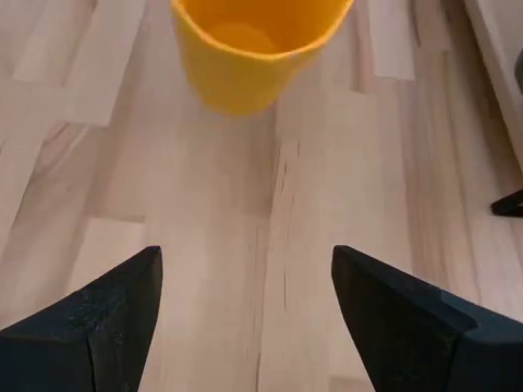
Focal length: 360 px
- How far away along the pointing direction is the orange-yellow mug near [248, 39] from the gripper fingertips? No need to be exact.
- That'd be 0.14 m.
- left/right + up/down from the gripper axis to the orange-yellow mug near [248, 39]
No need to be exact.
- Move the gripper 0.01 m to the right and 0.07 m up.
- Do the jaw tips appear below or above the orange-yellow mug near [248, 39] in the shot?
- The jaw tips appear below the orange-yellow mug near [248, 39] in the shot.
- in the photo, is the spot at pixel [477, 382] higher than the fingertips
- No.
